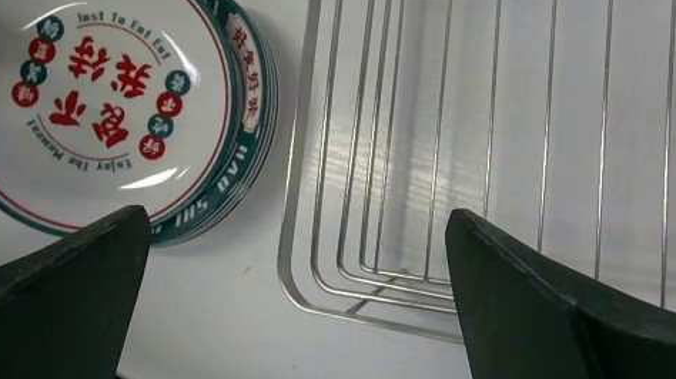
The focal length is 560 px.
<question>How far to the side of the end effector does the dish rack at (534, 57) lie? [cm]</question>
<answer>In the left-right direction, the dish rack at (534, 57) is displaced from the claw by 13.8 cm right.</answer>
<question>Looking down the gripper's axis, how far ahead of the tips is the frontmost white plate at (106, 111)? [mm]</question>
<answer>Looking down the gripper's axis, the fingertips are behind the frontmost white plate at (106, 111) by 188 mm.</answer>
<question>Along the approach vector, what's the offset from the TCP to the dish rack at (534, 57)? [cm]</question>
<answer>Projected onto the approach axis, the distance from the fingertips to the dish rack at (534, 57) comes to 18.3 cm.</answer>
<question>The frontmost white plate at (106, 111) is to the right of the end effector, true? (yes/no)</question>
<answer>No</answer>
